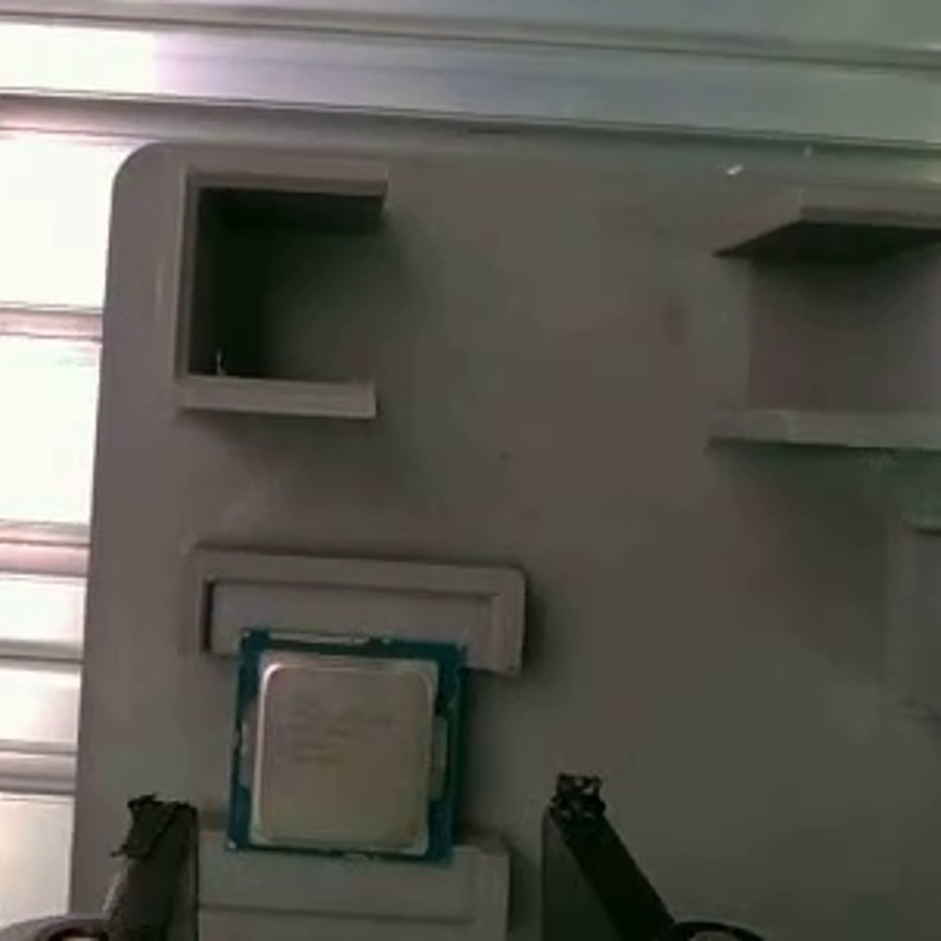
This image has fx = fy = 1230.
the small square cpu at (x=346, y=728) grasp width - 3.8 cm.
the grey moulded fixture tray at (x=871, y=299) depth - 21.1 cm.
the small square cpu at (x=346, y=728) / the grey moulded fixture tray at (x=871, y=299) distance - 11.6 cm.
